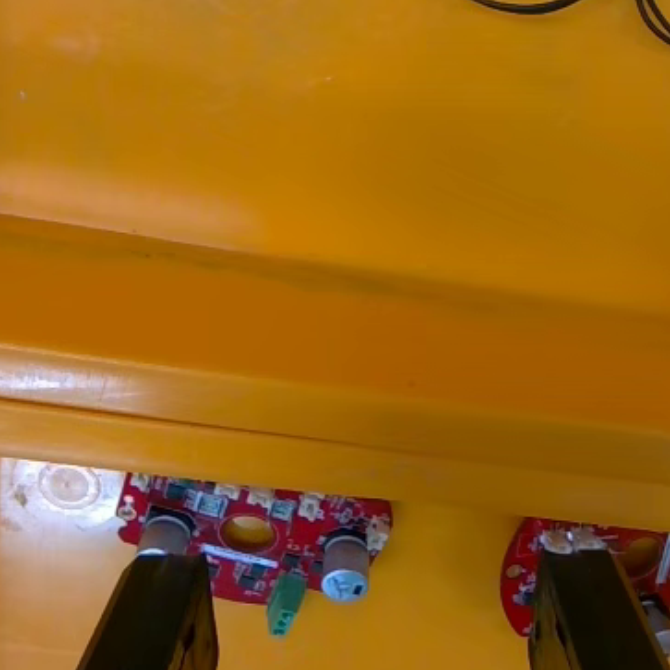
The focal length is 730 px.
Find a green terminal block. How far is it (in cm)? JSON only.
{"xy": [287, 593], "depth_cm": 25.8}
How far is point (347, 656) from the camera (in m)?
0.285
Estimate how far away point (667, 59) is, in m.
0.214
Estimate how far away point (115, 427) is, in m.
0.173
